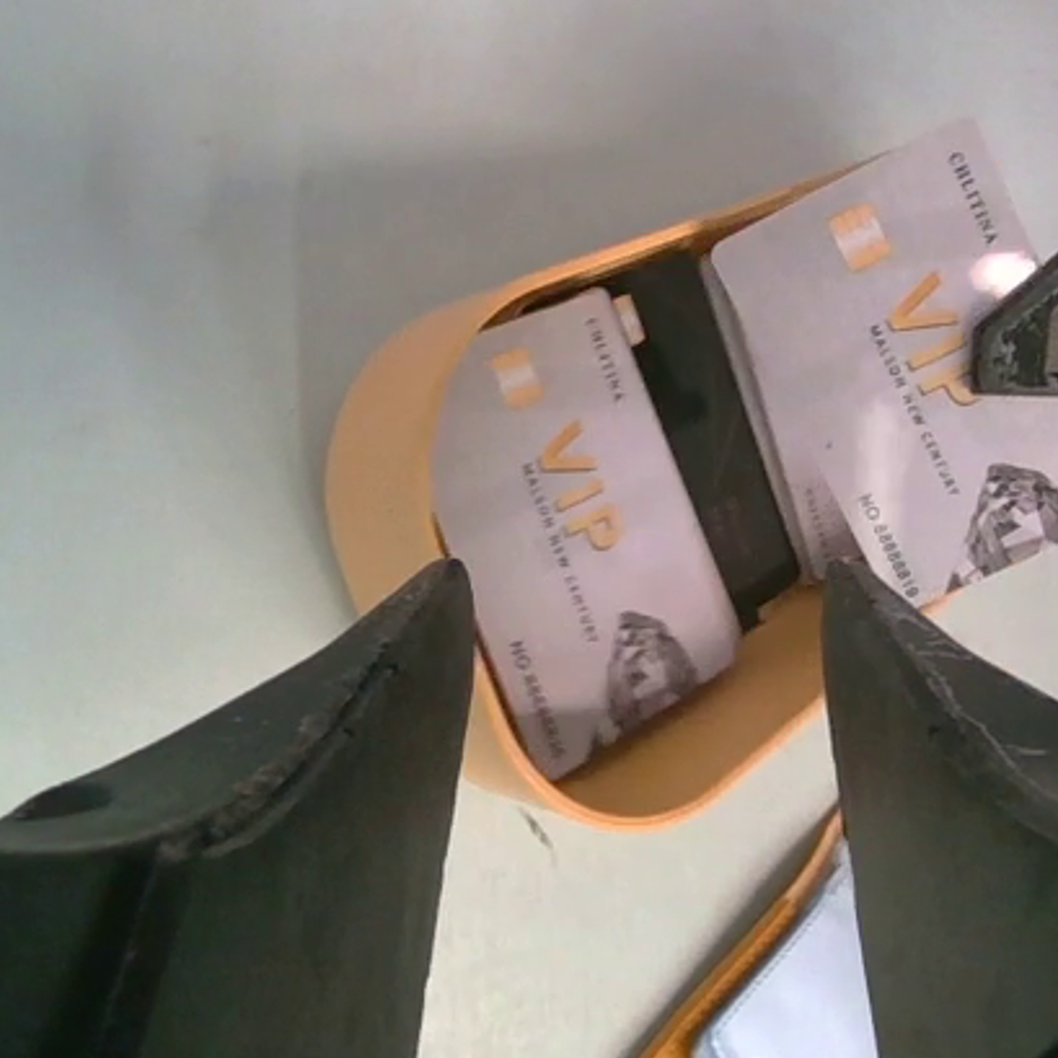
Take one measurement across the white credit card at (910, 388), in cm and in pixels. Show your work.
Real span ≈ 8.1 cm
Opposite edges: (822, 189), (991, 570)
Span in pixels = √((991 - 822)² + (570 - 189)²) = 417 px
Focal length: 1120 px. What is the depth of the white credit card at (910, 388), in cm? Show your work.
Distance from the camera = focal length · real span / span in pixels = 1120 · 8.1 / 417 = 21.8 cm
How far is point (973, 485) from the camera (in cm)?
21.7
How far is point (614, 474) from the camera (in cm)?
23.2
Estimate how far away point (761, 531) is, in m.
0.265
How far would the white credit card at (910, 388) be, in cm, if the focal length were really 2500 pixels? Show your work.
Distance from the camera = focal length · real span / span in pixels = 2500 · 8.1 / 417 = 48.6 cm
